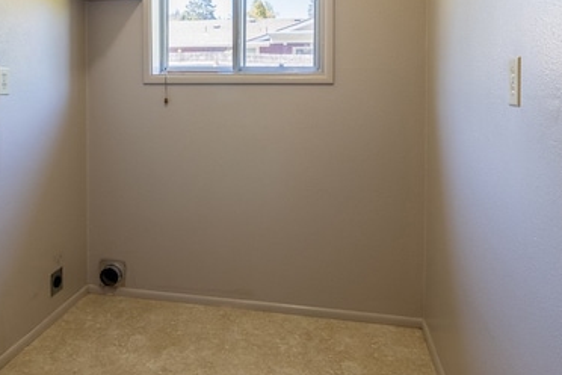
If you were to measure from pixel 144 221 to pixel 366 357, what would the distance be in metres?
1.36

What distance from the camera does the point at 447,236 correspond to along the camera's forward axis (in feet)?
6.36

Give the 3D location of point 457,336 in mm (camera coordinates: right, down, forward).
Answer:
(627, 526, 1789)

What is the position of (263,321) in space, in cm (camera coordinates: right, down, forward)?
(-10, 69, 252)

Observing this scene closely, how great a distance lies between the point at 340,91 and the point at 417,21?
0.50 meters

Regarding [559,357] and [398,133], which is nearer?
[559,357]

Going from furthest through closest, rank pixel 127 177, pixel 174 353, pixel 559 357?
pixel 127 177, pixel 174 353, pixel 559 357

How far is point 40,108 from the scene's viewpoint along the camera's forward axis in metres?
2.14

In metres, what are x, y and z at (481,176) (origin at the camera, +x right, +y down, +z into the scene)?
(0.61, -0.04, 1.47)

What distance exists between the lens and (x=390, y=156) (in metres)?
2.41

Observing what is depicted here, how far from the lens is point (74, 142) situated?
8.14 ft

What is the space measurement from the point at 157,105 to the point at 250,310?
1.25 m

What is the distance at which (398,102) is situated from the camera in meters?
2.36

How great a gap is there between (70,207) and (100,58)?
86 cm

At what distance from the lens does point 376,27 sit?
2.30 meters

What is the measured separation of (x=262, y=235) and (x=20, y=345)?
4.15ft

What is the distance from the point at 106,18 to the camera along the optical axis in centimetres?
246

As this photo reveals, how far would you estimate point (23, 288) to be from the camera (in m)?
2.13

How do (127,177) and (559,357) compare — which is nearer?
(559,357)

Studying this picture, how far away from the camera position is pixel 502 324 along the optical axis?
128 centimetres

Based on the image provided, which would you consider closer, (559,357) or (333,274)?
(559,357)

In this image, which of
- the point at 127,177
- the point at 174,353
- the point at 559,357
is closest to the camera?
the point at 559,357

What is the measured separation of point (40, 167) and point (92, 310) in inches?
33.6
